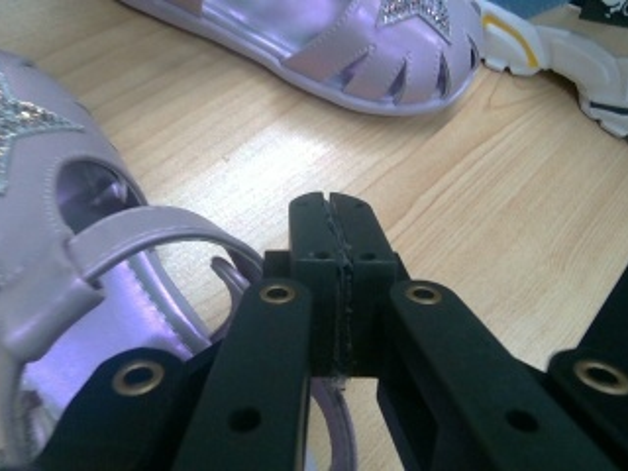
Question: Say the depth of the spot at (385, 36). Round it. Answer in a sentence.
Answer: Measured from the camera, the spot at (385, 36) is 17 centimeters away.

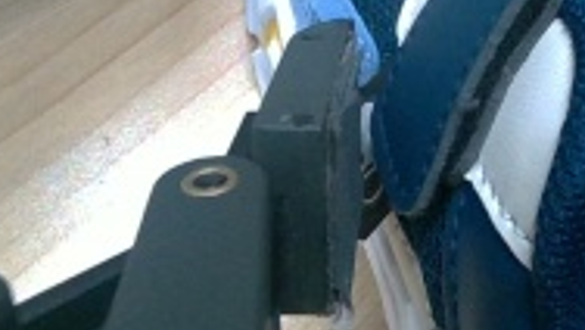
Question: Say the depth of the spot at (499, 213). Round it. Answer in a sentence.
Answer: Measured from the camera, the spot at (499, 213) is 7 centimeters away.

